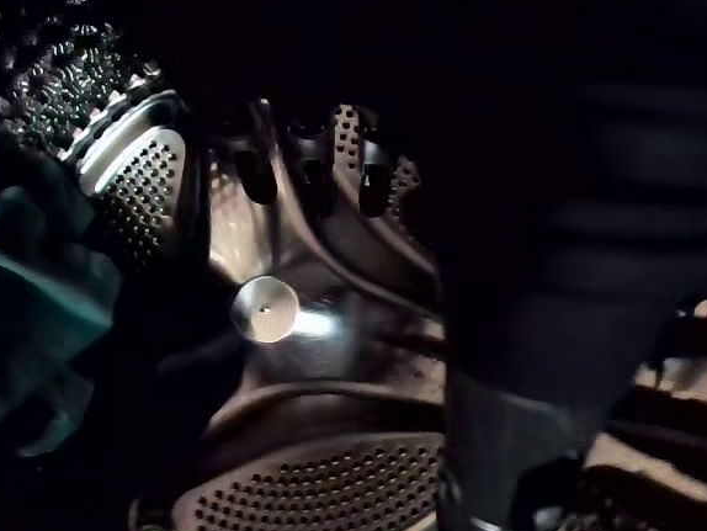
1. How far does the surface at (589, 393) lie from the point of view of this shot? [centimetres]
8.1 centimetres
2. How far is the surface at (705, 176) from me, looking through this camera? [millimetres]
61 millimetres
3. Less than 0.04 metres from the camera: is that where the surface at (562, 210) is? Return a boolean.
false
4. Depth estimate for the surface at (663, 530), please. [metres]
0.110 metres
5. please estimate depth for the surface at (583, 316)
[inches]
2.9 inches
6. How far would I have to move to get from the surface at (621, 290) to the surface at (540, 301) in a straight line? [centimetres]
1.4 centimetres
